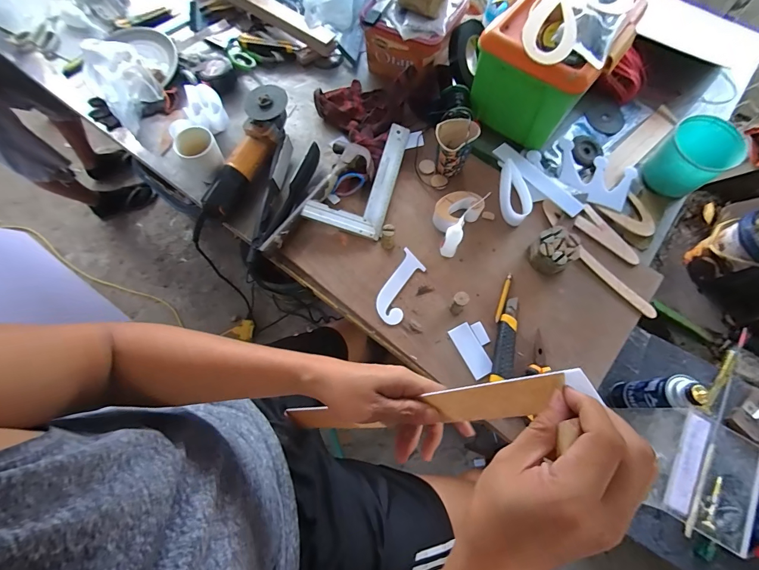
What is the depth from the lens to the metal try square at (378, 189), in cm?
69.8
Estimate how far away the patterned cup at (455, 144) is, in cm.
68.9
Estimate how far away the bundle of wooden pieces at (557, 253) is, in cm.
64.2
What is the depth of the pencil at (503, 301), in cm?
63.3
